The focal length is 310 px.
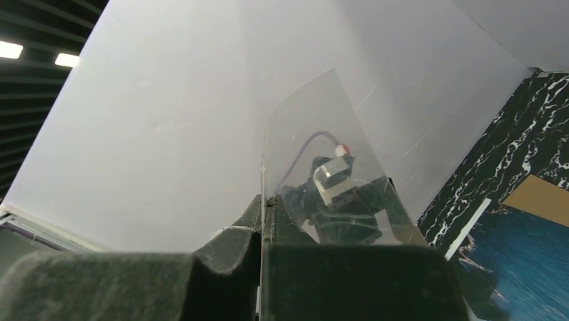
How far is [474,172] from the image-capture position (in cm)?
78.2

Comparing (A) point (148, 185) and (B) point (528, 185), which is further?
(A) point (148, 185)

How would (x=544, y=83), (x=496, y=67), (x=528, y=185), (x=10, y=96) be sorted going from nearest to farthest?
(x=528, y=185) → (x=544, y=83) → (x=496, y=67) → (x=10, y=96)

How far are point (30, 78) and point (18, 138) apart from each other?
0.623m

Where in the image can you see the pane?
(317, 139)

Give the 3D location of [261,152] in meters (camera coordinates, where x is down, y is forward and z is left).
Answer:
(-0.021, 0.801, 0.060)

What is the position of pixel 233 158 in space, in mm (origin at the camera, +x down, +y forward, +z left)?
(-4, 797, 131)

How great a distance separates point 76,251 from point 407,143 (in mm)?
902

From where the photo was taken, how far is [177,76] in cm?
73.9

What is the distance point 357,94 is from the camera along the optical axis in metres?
0.788

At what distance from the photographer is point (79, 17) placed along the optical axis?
279.5 centimetres

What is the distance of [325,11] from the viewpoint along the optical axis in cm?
73.6

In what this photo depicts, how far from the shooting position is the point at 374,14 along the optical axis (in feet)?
2.457

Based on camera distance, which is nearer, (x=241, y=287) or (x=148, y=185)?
(x=241, y=287)

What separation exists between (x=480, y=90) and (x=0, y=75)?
10.523 ft

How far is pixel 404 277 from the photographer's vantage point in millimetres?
32

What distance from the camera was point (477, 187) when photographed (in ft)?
2.457

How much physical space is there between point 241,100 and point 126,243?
48.7 centimetres
